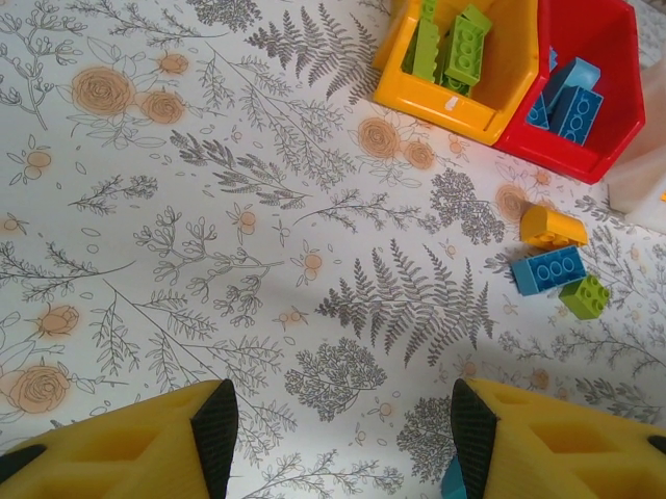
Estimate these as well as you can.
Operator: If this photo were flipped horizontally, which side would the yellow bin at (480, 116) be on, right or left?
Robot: left
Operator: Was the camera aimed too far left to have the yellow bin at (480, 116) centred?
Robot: yes
